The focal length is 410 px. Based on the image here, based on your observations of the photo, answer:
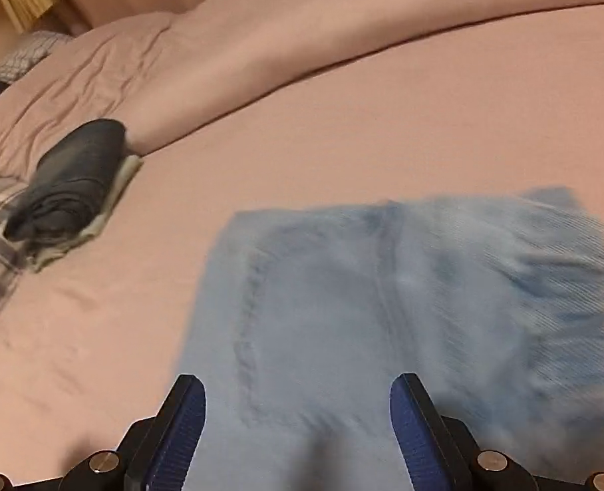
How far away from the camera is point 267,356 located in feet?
0.711

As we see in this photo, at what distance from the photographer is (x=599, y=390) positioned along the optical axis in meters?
0.126

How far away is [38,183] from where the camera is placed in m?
0.576

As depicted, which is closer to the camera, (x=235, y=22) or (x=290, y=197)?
(x=290, y=197)

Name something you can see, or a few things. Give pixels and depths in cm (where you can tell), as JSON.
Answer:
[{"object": "dark folded garment", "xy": [77, 179], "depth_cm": 54.8}, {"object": "pants", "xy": [403, 313]}]

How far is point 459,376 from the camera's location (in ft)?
0.531

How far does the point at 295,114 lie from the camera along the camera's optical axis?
45.5cm

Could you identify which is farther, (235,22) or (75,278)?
(235,22)

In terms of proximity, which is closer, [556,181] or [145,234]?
[556,181]

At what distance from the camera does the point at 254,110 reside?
1.757 feet

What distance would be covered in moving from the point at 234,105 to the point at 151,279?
1.003 ft

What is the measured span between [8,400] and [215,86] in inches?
19.99

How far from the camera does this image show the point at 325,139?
0.376 meters

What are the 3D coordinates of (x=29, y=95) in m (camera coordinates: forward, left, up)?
(0.872, 0.720, 0.413)

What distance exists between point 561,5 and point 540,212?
0.333m

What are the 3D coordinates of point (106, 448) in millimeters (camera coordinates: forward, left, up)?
(251, 144, -146)

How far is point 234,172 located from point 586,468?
401 mm

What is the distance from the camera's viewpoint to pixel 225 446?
19.7cm
